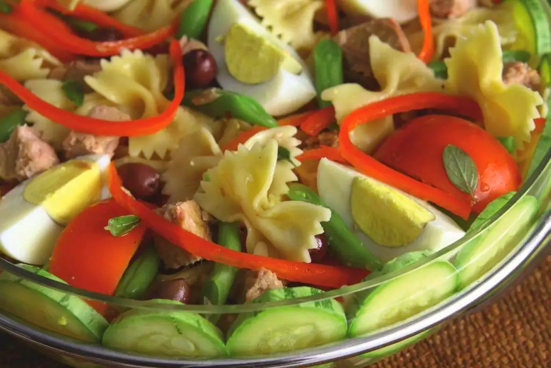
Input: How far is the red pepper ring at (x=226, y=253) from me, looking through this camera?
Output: About 28.7 cm
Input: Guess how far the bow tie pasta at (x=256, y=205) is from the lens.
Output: About 30.2 cm
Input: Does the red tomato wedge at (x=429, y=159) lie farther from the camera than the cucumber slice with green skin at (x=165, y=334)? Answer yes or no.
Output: Yes
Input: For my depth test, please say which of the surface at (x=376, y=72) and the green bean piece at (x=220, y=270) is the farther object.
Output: The surface at (x=376, y=72)
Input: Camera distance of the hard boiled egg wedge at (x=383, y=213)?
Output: About 29.9 cm
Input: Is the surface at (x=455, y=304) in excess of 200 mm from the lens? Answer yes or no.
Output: Yes
